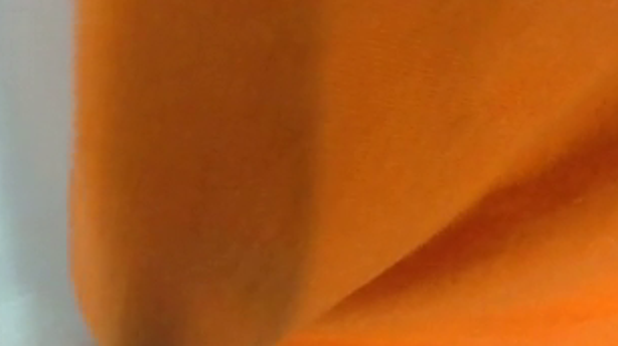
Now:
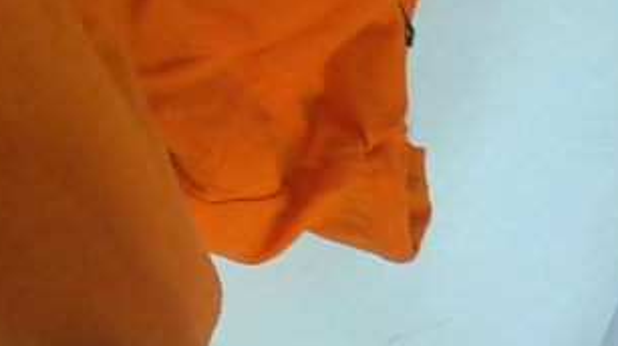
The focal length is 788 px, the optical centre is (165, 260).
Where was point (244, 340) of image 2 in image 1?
out of view
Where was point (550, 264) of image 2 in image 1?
out of view
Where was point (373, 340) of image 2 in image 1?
out of view
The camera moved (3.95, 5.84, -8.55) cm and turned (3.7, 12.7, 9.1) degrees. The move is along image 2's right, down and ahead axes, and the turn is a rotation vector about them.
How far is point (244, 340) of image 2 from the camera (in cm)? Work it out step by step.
Match in image 1: out of view, so can't triangulate
Estimated depth ≈ 39.4 cm
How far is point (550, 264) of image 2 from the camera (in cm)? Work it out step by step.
Match in image 1: out of view, so can't triangulate
Estimated depth ≈ 55.2 cm
